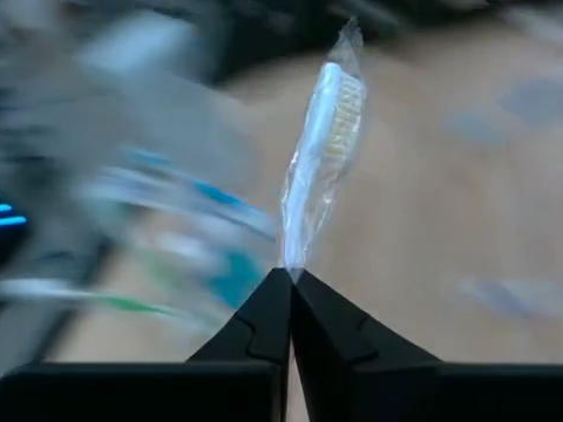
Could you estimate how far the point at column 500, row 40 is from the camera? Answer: 50.5 cm
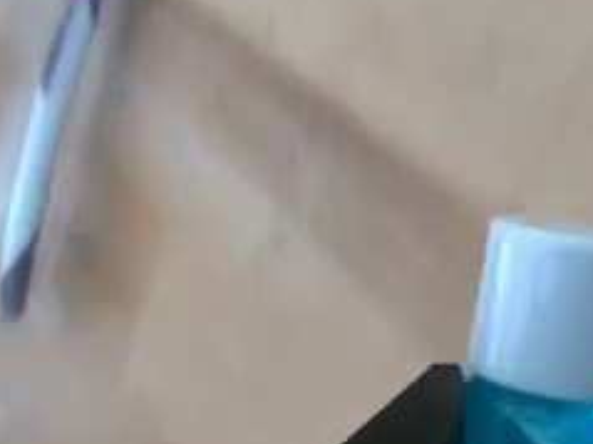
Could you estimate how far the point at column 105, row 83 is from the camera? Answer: 21.5 cm
